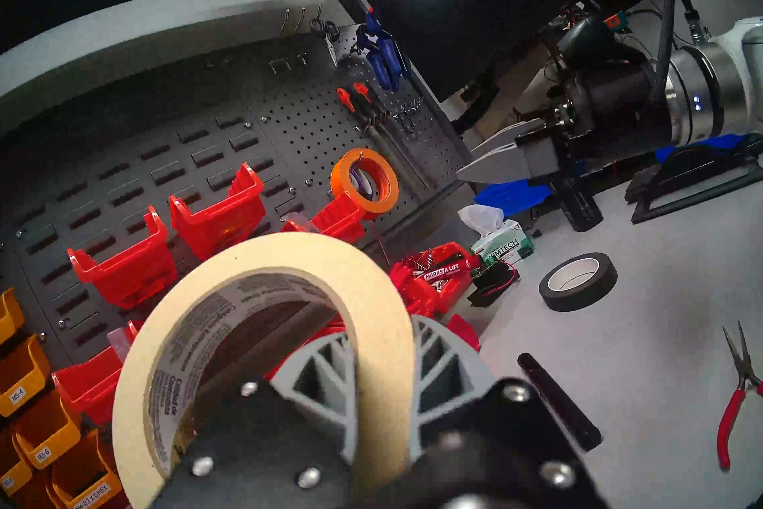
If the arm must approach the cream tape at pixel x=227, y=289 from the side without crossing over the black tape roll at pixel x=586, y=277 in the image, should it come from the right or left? left
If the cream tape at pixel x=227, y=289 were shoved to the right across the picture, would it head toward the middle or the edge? the middle
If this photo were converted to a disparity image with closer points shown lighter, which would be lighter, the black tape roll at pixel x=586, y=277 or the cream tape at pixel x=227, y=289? the cream tape
